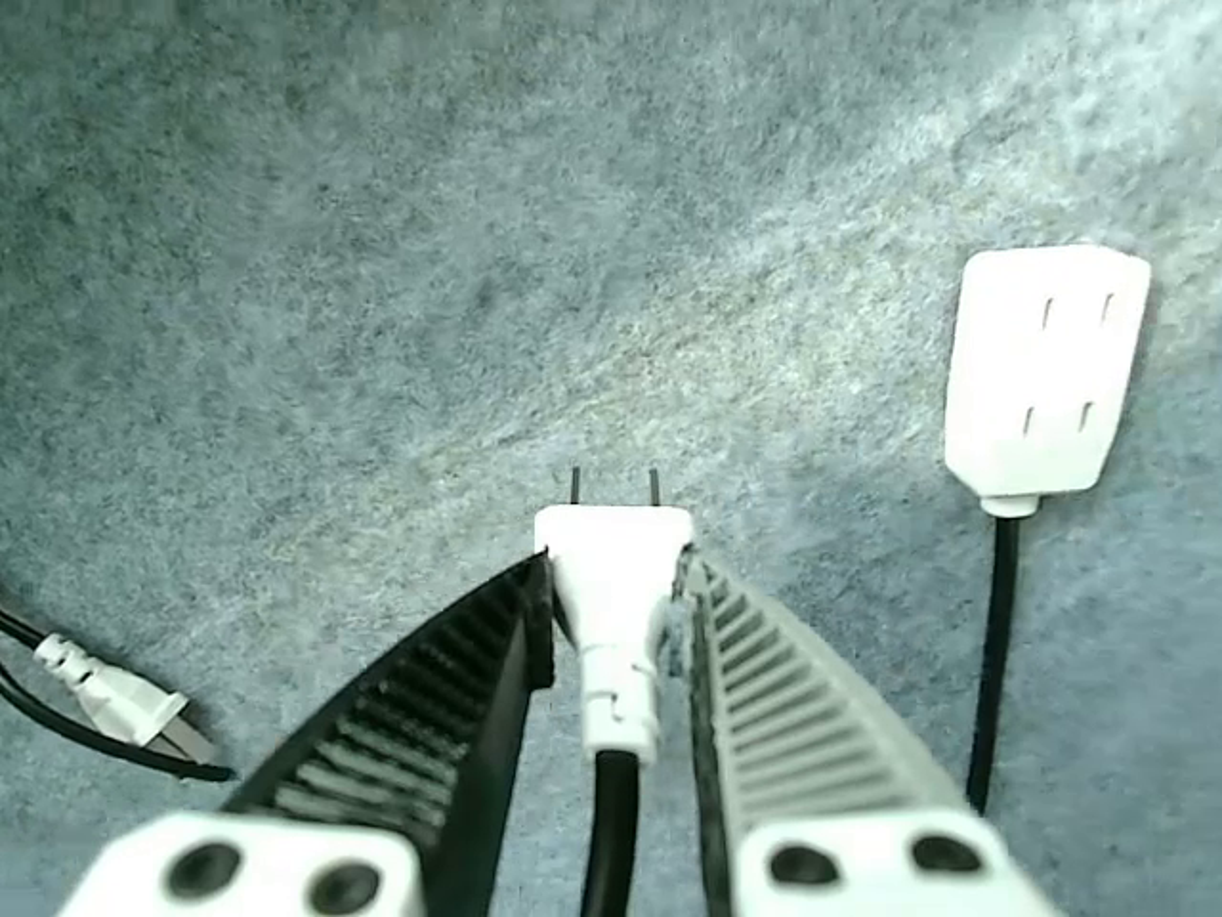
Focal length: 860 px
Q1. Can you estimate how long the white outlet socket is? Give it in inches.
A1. 2.0 in

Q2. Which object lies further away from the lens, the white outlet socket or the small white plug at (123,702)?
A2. the small white plug

